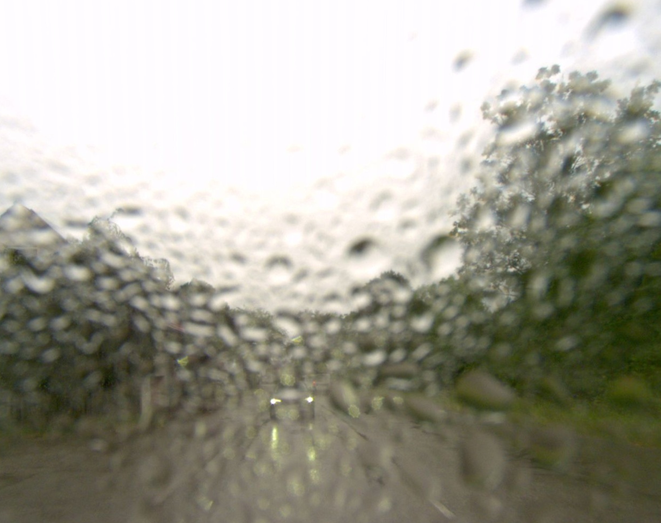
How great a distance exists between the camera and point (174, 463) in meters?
8.89

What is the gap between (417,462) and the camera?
28.9 ft

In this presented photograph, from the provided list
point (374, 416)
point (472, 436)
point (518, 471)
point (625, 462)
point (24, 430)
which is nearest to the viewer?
point (518, 471)

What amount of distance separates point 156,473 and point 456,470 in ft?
17.5

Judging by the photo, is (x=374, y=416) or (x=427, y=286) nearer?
(x=374, y=416)

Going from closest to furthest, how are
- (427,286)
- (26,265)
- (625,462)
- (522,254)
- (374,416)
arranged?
(625,462) < (26,265) < (374,416) < (522,254) < (427,286)

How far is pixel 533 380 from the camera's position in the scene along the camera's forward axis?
723 inches

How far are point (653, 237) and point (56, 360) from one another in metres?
16.5

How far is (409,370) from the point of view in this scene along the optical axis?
101 ft

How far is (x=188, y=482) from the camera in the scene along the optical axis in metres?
7.20

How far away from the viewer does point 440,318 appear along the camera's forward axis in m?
26.9

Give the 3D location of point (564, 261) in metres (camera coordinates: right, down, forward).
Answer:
(7.16, 0.15, 16.06)

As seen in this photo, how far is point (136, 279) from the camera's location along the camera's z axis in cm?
1563

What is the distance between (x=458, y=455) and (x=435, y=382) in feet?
64.2

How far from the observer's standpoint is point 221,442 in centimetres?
1202

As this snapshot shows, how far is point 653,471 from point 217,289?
228 feet

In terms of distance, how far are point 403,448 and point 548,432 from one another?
4609 millimetres

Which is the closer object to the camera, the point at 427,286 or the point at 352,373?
the point at 427,286

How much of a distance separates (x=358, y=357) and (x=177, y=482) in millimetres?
42942

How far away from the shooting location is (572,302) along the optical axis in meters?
13.8

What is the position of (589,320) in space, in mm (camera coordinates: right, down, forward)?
(7948, 1910, 15694)

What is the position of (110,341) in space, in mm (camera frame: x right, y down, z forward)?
(-6825, 2418, 14508)

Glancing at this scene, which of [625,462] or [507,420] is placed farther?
[507,420]
